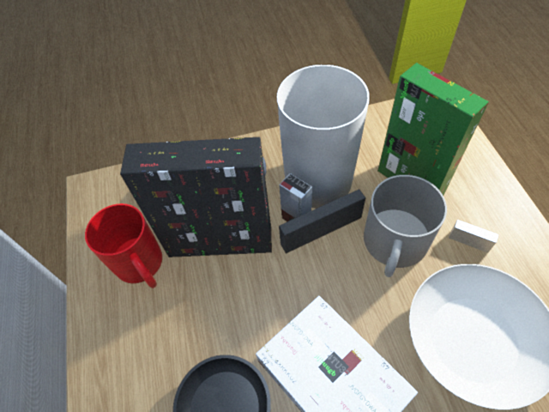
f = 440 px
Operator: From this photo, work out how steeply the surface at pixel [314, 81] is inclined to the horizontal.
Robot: about 89 deg
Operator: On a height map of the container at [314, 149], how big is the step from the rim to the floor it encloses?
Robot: about 16.0 centimeters
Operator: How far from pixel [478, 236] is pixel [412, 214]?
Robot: about 8.8 centimeters
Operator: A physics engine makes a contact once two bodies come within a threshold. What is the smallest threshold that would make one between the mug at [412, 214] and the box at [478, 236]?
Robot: about 2.5 centimeters
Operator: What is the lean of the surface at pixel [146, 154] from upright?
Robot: about 90 deg
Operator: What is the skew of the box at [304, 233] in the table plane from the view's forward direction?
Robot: about 69 deg
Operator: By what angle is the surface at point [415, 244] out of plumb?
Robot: about 0 deg
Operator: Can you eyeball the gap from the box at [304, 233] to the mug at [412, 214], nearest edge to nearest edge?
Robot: about 1.0 centimeters
